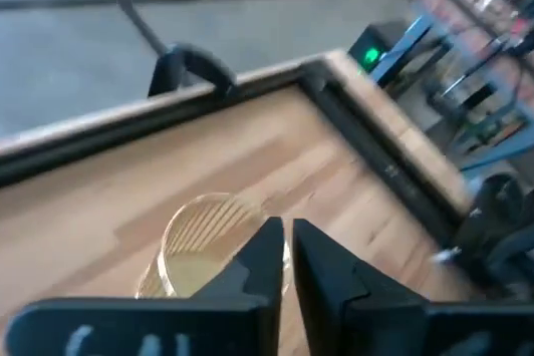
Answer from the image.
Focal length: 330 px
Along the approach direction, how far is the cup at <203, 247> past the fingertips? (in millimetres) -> approximately 157 millimetres
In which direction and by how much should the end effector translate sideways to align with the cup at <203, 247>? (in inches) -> left: 2.5 inches
